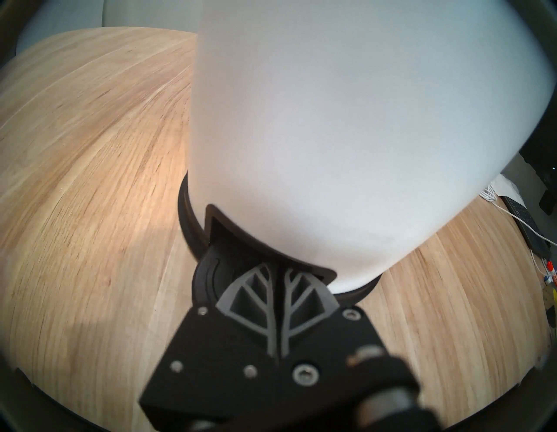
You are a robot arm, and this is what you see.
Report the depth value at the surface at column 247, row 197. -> 8 centimetres.
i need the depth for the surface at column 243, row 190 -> 8 centimetres.
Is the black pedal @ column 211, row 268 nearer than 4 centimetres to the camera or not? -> No.
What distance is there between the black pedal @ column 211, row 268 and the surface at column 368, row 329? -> 7 centimetres.
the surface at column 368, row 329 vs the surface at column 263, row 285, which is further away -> The surface at column 263, row 285.
